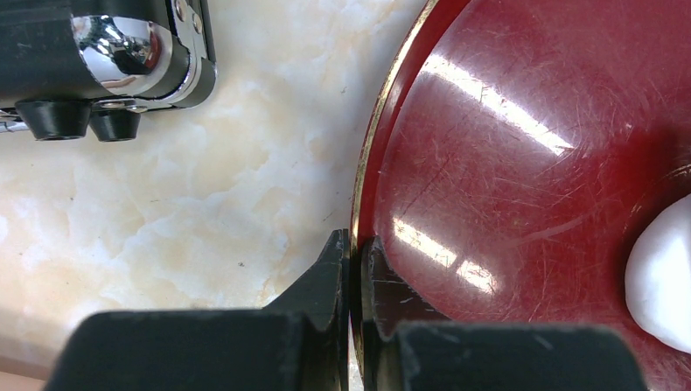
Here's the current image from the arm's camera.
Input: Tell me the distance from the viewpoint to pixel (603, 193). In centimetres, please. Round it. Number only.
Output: 15
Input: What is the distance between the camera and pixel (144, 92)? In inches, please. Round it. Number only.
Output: 4
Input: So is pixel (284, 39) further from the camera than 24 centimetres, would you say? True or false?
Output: false
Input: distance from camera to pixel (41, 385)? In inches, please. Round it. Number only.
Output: 6
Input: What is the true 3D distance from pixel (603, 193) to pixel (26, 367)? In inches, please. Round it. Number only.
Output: 10
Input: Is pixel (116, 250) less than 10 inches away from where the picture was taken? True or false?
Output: true
